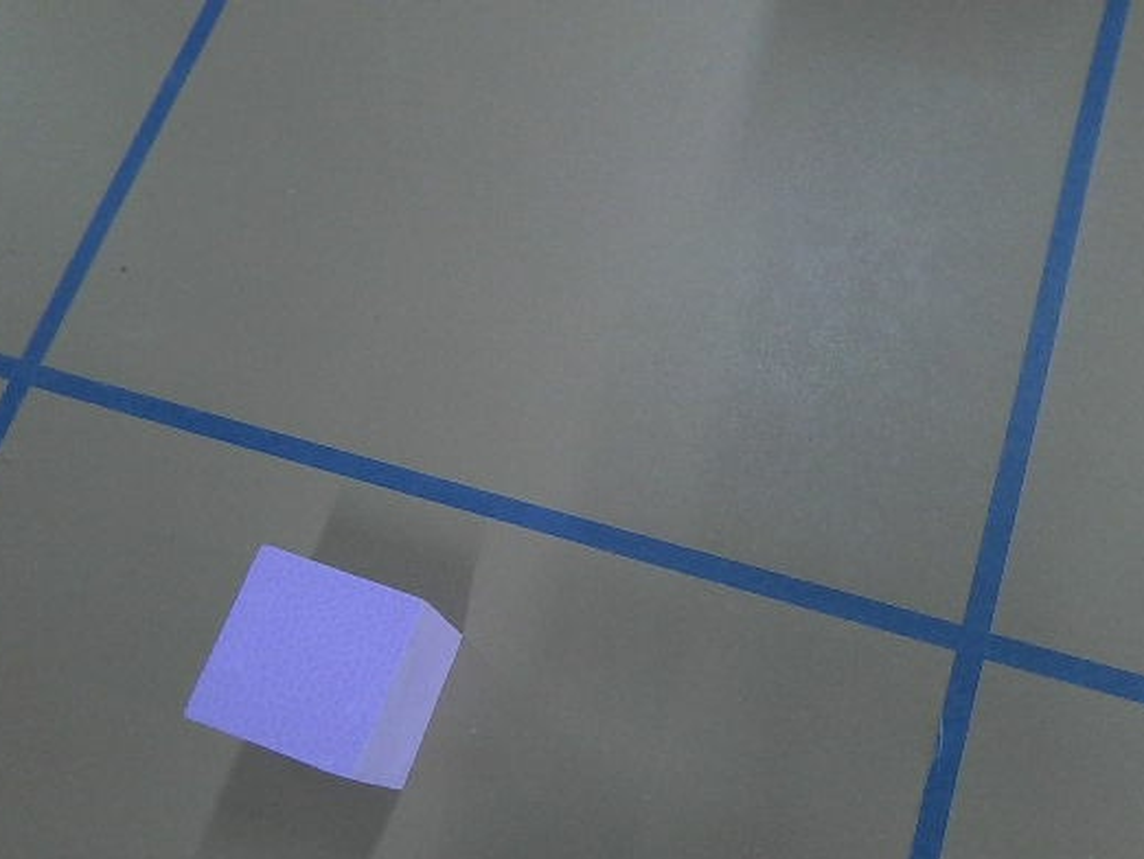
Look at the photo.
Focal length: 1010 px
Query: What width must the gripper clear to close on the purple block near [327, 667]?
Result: 8.0 cm
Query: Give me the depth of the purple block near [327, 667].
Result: 32.5 cm
